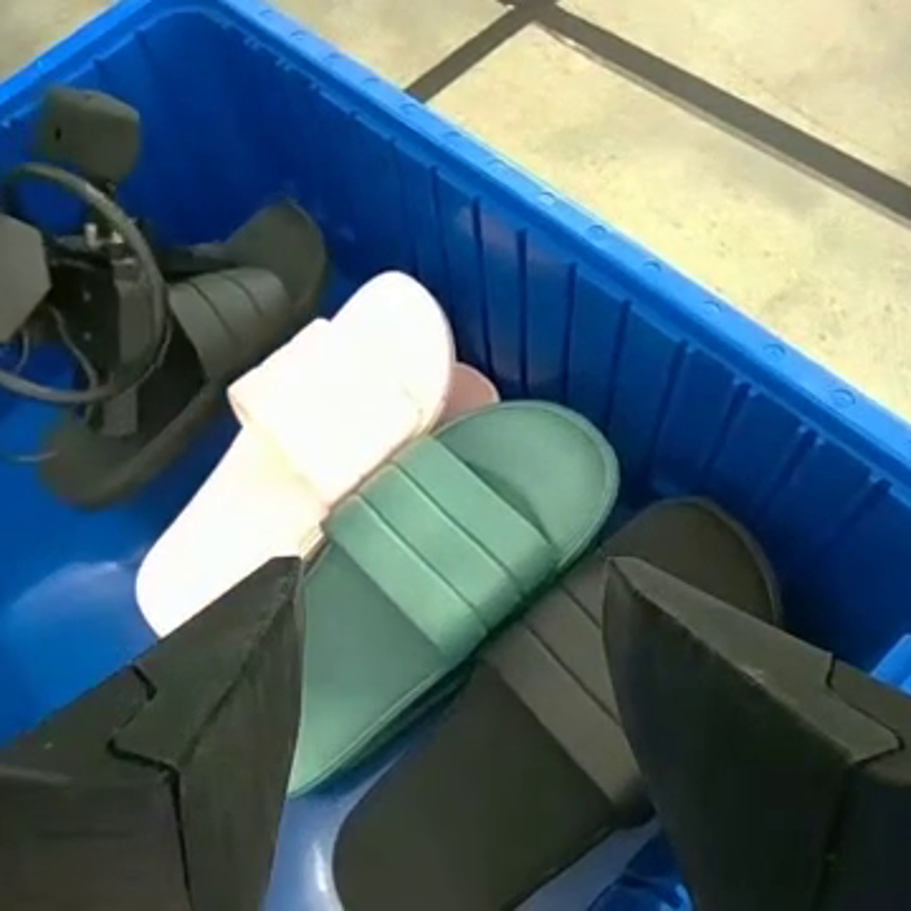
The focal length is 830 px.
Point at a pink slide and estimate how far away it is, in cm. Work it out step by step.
Position in the image: (363, 380)
Opposite edges: (137, 578), (446, 324)
Size in the image = √((446 - 137)² + (578 - 324)²) = 400 px
Real size ≈ 22.6 cm
Depth = focal length × real size / size in the image = 830 × 22.6 / 400 = 46.9 cm
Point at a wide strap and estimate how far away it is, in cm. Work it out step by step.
Position in the image: (446, 547)
Opposite edges: (376, 475), (510, 613)
Size in the image = √((510 - 376)² + (613 - 475)²) = 192 px
Real size ≈ 9.4 cm
Depth = focal length × real size / size in the image = 830 × 9.4 / 192 = 40.6 cm
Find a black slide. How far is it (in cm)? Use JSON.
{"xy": [469, 826], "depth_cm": 37.5}
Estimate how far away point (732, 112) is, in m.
1.769
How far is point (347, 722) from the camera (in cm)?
42.0
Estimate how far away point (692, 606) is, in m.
0.089
